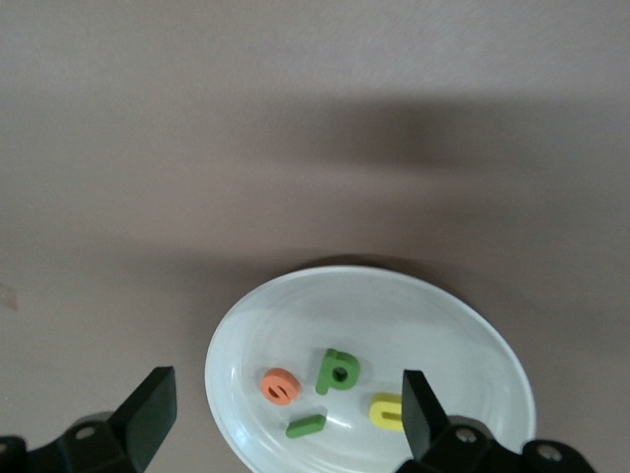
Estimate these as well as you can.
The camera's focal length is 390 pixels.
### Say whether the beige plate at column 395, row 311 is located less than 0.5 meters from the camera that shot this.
Yep

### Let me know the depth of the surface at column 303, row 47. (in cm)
19.4 centimeters

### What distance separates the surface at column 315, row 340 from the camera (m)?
0.247 meters

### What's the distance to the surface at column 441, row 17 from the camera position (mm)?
175 millimeters

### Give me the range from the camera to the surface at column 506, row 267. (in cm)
20.6 centimeters

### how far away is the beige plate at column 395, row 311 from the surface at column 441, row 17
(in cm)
15.3 centimeters

